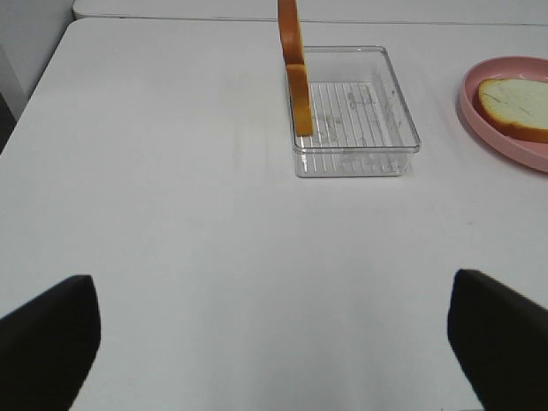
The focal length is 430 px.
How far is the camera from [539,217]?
1.503ft

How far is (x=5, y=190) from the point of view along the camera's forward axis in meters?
0.45

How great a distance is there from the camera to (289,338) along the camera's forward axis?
36.8 centimetres

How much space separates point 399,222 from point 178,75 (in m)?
0.35

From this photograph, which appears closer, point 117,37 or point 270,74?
point 270,74

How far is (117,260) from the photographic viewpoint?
0.41 metres

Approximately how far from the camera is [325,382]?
348mm

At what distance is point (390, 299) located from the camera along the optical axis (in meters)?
0.40

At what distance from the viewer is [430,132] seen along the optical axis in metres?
0.54

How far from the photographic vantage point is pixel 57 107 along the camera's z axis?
539 mm

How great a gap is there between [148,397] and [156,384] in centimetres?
1.1

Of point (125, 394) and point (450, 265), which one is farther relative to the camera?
point (450, 265)

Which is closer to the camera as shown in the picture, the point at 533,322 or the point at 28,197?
the point at 533,322

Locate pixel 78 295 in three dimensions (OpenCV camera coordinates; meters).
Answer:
(-0.048, 0.022, 0.108)

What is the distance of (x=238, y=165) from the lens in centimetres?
49.0

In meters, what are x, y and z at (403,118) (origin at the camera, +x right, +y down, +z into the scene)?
(0.146, -0.098, 0.491)

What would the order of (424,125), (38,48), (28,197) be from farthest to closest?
1. (38,48)
2. (424,125)
3. (28,197)

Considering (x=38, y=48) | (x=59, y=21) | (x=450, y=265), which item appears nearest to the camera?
(x=450, y=265)

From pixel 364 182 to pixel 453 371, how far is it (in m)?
0.20

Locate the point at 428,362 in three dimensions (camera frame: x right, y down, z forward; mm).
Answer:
(125, 127, 361)

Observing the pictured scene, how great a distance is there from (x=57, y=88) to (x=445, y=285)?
1.682 ft

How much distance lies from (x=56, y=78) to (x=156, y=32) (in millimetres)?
165

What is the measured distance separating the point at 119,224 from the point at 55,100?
0.22 metres
